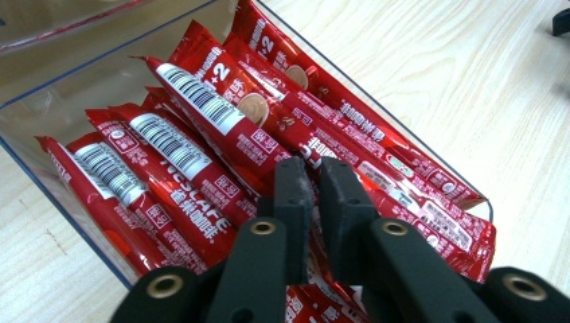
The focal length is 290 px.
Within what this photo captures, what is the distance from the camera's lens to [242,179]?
0.11 meters

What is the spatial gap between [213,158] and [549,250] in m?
0.22

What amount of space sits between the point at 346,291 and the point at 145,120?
0.318 ft

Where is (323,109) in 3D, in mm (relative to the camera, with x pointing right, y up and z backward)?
(17, 23, -131)

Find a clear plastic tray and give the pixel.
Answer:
(42, 170)

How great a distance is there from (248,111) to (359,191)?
0.06m

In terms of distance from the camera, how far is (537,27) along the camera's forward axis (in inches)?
12.34

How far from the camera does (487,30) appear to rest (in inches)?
11.80

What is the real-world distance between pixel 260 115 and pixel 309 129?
2.0cm

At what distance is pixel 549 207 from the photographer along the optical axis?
204 millimetres

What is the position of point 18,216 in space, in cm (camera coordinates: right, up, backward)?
(-14.6, -3.0, -15.9)

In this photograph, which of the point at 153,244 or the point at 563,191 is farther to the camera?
the point at 563,191

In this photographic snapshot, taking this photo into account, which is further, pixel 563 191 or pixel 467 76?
pixel 467 76

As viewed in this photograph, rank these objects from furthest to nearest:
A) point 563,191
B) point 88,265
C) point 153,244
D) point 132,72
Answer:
point 563,191
point 88,265
point 132,72
point 153,244

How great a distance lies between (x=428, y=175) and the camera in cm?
12.8

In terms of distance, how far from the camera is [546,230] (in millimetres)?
195

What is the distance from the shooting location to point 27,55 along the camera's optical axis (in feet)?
0.30

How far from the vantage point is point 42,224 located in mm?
158
